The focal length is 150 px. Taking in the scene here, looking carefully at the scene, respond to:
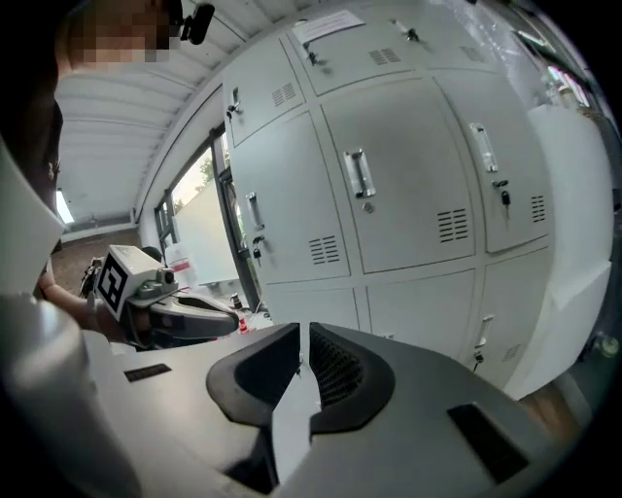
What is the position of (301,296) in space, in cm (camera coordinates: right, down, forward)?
(-2.1, 13.1, 39.5)

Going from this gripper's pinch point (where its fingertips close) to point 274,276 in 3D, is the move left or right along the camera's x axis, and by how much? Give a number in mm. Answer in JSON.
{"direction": "left", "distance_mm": 95}

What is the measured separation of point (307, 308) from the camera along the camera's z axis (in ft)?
1.301

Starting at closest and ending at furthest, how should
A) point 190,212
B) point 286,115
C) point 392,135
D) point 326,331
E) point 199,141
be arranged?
1. point 326,331
2. point 392,135
3. point 286,115
4. point 199,141
5. point 190,212

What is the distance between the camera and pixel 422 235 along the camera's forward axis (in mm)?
256

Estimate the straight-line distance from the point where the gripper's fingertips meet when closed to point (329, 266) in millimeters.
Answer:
247

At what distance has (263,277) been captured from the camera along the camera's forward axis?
435 mm

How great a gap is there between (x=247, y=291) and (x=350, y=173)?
1496mm

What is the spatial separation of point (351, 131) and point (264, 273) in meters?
0.434

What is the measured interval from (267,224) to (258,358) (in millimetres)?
364

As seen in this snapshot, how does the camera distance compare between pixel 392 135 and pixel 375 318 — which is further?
pixel 375 318

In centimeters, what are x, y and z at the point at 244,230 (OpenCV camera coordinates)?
(-20.1, -5.8, 43.0)

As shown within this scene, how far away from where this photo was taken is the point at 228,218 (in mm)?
1350

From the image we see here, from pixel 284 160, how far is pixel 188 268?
1439 millimetres

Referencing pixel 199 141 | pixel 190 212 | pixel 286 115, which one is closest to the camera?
pixel 286 115

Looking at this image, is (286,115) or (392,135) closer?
(392,135)

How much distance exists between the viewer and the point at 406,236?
0.270 meters

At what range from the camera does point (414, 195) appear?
24.7 centimetres

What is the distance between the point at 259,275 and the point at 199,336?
0.302m

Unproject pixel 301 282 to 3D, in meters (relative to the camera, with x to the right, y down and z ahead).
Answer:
(-0.021, 0.090, 0.386)

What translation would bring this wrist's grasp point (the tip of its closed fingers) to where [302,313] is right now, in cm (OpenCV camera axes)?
(-1.3, 13.6, 30.0)

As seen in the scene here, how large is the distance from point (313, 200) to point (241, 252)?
1289 mm

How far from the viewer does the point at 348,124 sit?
262mm

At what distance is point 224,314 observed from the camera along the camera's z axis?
0.160m

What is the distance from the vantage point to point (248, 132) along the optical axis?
14.07 inches

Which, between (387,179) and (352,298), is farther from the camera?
(352,298)

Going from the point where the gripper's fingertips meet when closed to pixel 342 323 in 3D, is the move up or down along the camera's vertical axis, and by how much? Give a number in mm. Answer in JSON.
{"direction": "down", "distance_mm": 146}
